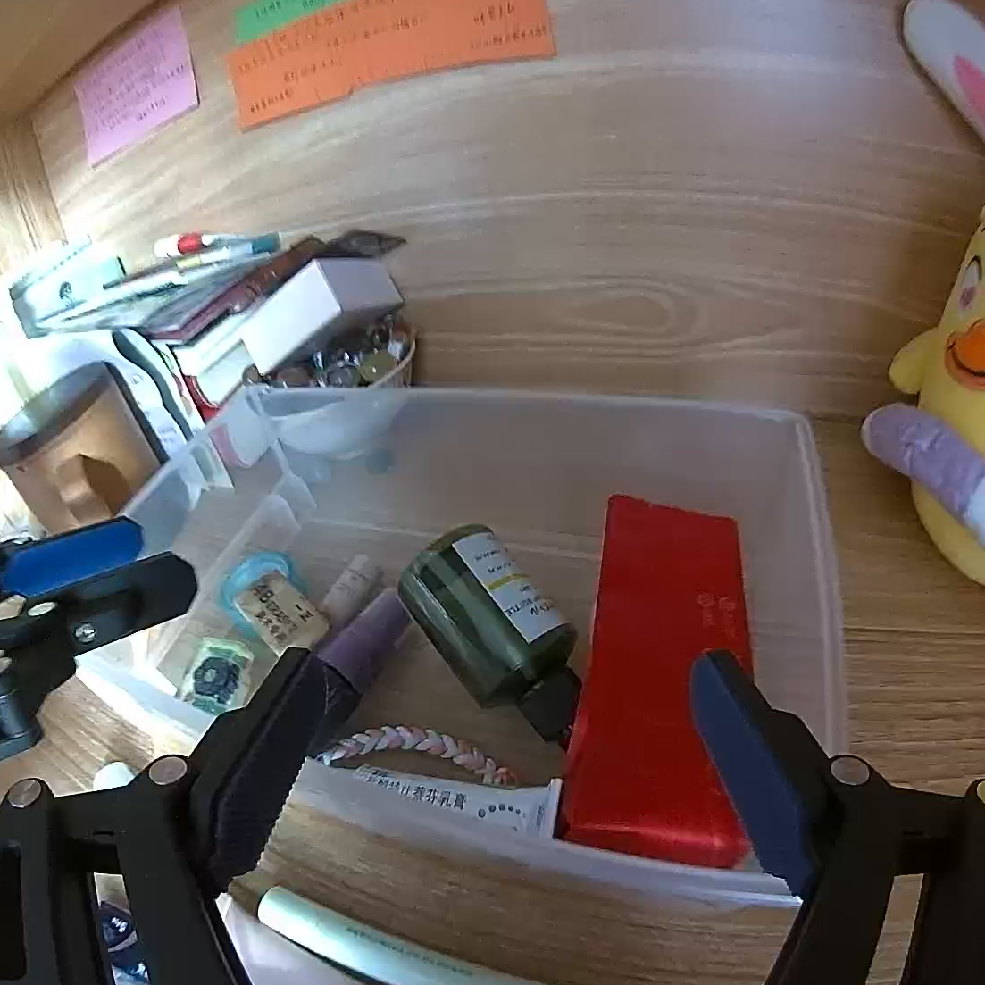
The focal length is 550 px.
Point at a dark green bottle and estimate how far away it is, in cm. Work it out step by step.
Pixel: (489, 612)
Endpoints: (456, 676), (545, 600)
Span in the image = sqrt((545 - 456)^2 + (676 - 600)^2) = 117 px
Physical span: about 3.8 cm
Distance = focal length * physical span / span in the image = 550 * 3.8 / 117 = 17.9 cm
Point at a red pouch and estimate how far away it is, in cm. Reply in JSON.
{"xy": [659, 665], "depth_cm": 16.1}
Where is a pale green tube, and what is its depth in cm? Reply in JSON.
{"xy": [427, 964], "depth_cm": 11.8}
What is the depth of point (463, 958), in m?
0.13
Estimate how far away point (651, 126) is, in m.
0.22
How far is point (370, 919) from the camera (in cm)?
14.1
